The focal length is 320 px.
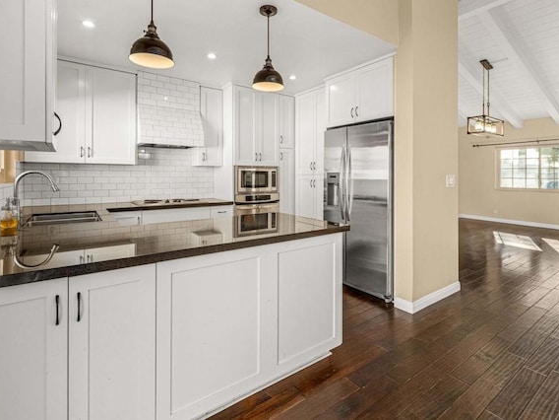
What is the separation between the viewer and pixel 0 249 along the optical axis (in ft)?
4.66

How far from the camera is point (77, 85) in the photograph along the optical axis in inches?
137

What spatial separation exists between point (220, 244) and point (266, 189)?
3045mm

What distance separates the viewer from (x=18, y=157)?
319 centimetres

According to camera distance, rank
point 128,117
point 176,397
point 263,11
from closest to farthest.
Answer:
point 176,397
point 263,11
point 128,117

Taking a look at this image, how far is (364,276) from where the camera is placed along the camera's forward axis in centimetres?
350

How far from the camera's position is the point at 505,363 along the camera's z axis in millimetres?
2133

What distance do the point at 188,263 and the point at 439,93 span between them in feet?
10.1

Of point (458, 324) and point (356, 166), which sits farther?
point (356, 166)

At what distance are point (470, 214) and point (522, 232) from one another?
2.29 metres

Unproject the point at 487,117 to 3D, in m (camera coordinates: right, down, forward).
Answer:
(3.74, -1.65, 5.59)

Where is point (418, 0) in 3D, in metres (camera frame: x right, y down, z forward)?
(1.33, -1.99, 2.98)

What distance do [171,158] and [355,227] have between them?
2640mm

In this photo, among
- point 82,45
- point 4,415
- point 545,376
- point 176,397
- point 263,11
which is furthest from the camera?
point 82,45

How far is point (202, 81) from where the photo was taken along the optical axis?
13.8 feet

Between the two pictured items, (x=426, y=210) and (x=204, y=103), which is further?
(x=204, y=103)

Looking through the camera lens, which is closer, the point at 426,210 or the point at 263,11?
the point at 263,11

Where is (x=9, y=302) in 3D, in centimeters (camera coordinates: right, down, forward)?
(-94, 32, 112)

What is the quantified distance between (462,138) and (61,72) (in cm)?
985

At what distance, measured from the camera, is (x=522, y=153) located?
26.7ft

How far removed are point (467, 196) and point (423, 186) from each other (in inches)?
302

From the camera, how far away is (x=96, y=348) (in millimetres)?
1307

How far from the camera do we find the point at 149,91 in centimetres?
387
